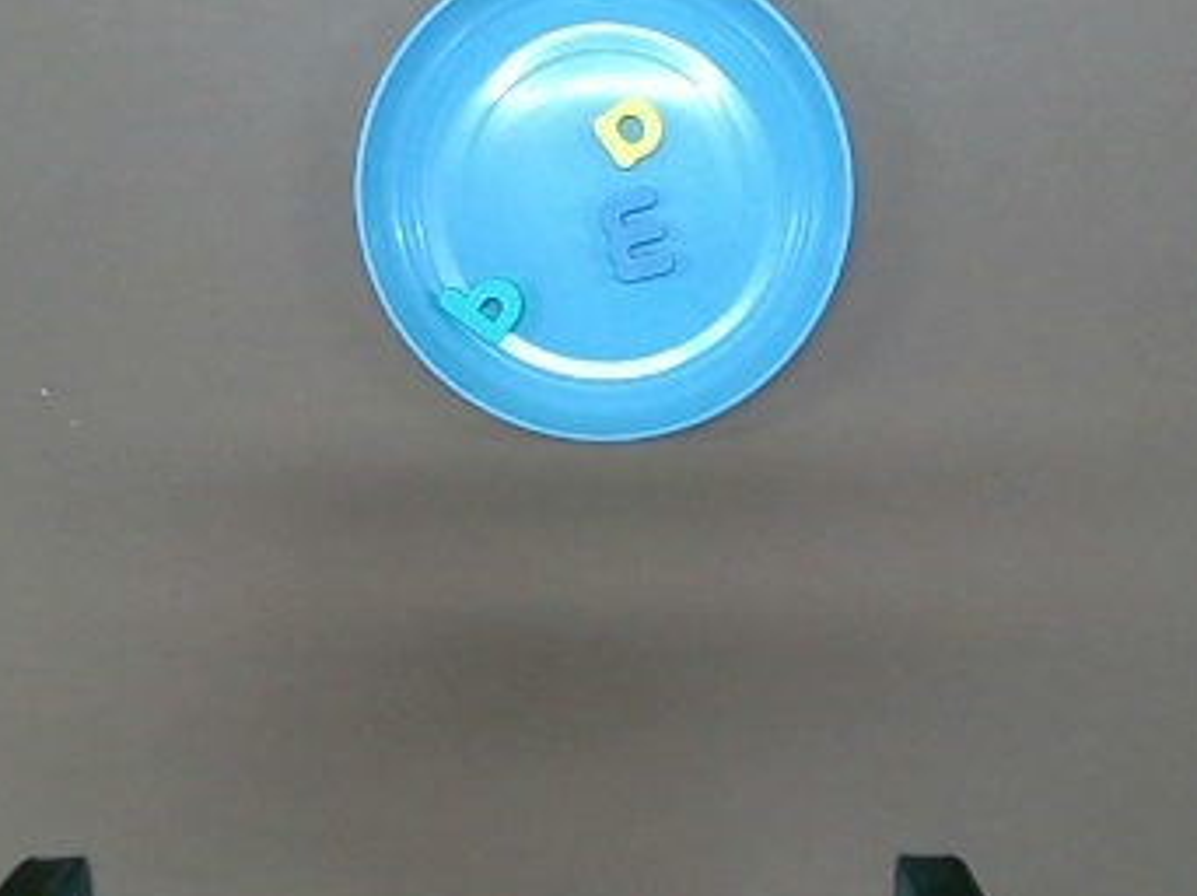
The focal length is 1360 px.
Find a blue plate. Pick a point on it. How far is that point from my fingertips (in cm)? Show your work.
Where the fingertips would meet: at (499, 888), depth ≈ 16.4 cm
Blue plate: at (505, 82), depth ≈ 54.9 cm
Forward = object depth − fingertip depth = 54.9 − 16.4 = 38.5 cm
Right of the fingertips ≈ -2.2 cm
Down from the fingertips ≈ -18.1 cm
Distance = √(forward² + right² + down²) = √(38.5² + (-2.2)² + (-18.1)²) = 42.6 cm
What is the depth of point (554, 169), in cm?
55.5
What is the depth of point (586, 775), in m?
0.602
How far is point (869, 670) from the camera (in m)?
0.590
